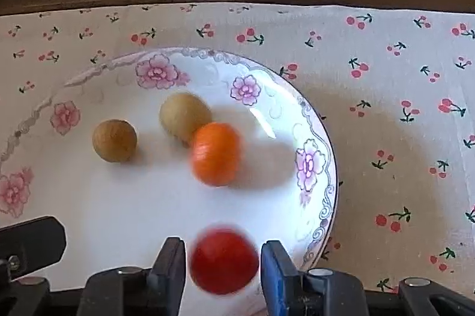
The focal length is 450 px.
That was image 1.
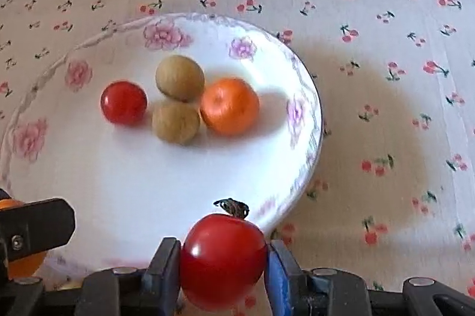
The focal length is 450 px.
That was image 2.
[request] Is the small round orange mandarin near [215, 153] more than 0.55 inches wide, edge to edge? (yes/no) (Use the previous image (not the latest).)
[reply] Yes
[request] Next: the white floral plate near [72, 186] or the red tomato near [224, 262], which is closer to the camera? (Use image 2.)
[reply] The red tomato
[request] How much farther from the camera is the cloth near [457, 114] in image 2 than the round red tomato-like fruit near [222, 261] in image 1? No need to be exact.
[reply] 5 inches
